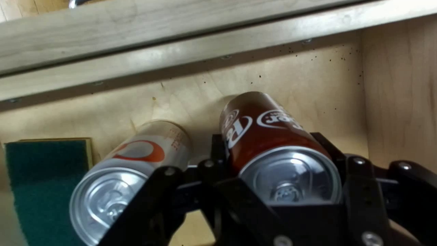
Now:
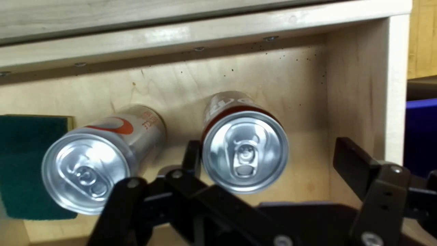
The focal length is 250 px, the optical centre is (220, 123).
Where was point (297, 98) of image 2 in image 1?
[332, 101]
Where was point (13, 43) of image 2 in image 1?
[28, 71]
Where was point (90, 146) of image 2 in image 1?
[120, 179]
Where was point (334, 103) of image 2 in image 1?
[375, 106]
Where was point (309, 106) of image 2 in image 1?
[345, 110]
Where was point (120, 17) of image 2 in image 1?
[149, 33]
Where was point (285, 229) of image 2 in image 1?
on the gripper
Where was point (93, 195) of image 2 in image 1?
hidden
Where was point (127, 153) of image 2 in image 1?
hidden
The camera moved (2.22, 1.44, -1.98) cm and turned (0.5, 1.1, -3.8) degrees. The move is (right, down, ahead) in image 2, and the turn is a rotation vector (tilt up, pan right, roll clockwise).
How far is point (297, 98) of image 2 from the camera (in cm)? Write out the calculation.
In image 1: (332, 101)
Lens distortion: small
With the camera's turn undone = (332, 101) rotated by (-0.5, -1.1, 3.8) degrees = (327, 111)
Disparity in x = 327 - 297 = 30 px
Pixels from centre = 327 - 220 = 107 px
Depth = (focal length * move right - pixels from centre * move ahead) / disparity = (250 * 2.22 - 107 * (-1.98)) / 30 = (555 - (-211.86)) / 30 = 766.86 / 30 = 25.6 cm
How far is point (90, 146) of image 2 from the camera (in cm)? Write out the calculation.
In image 1: (120, 179)
Lens distortion: small
With the camera's turn undone = (120, 179) rotated by (-0.5, -1.1, 3.8) degrees = (111, 175)
Disparity in y = 175 - 146 = 29 px
Pixels from centre = 175 - 123 = 52 px
Depth = (focal length * move down - pixels from centre * move ahead) / disparity = (250 * 1.44 - 52 * (-1.98)) / 29 = (360 - (-102.96)) / 29 = 462.96 / 29 = 16.0 cm
